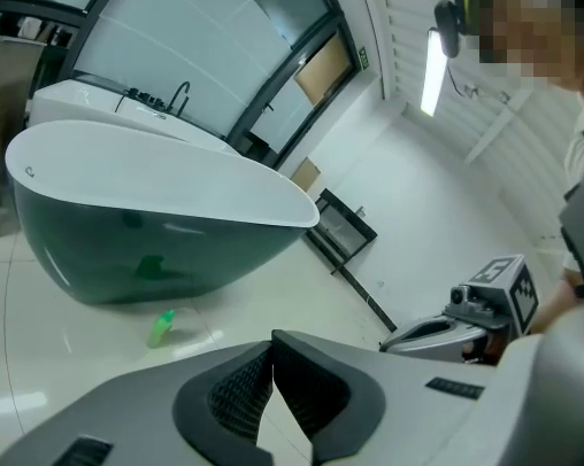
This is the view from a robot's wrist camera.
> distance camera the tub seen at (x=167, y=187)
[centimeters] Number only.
72.1
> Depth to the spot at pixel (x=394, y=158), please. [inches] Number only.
94.9
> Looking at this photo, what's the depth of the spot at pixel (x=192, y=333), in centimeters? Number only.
57.5
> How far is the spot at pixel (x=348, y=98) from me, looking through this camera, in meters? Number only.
2.006
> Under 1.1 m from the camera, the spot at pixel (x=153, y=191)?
Yep.
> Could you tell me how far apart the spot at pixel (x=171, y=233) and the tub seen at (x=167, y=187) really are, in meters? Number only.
0.565
